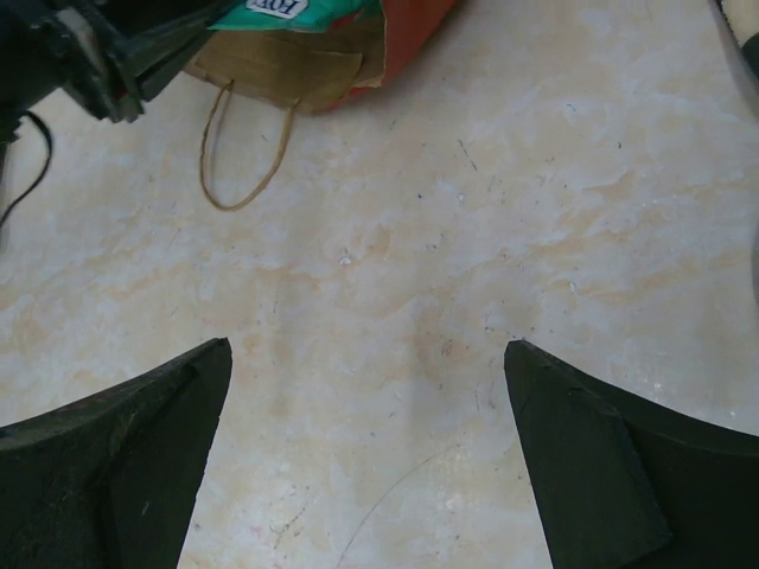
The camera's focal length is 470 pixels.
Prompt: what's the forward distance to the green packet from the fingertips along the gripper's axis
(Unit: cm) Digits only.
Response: 17.6

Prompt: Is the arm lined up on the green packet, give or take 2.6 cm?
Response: nope

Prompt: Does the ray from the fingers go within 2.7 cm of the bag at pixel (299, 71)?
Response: nope

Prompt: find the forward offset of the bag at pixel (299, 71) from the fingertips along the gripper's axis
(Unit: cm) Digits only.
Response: 25.9

